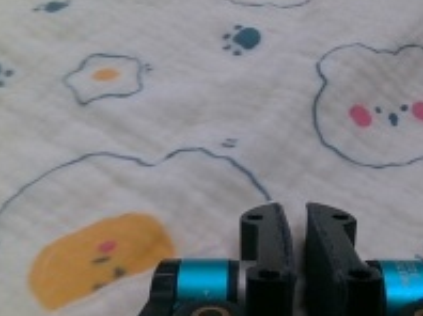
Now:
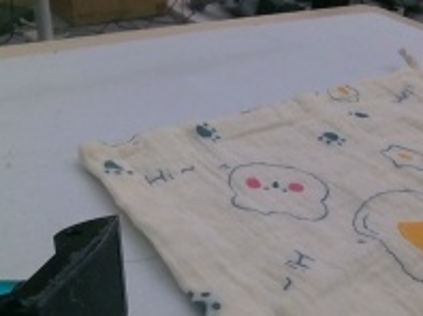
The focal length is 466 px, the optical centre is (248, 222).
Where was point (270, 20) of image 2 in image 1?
out of view
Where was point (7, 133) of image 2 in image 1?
out of view
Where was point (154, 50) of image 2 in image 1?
out of view
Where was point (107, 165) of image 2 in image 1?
out of view
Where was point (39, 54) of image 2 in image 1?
out of view
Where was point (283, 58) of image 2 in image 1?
out of view
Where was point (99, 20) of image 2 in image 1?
out of view
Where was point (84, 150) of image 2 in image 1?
out of view
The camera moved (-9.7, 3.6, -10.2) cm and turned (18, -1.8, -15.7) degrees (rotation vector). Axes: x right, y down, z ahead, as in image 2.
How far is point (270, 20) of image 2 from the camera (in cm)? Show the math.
Same point in image 1: out of view, so can't triangulate
Estimated depth: about 48.1 cm
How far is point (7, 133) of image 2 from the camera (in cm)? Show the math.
Same point in image 1: out of view, so can't triangulate
Estimated depth: about 25.6 cm
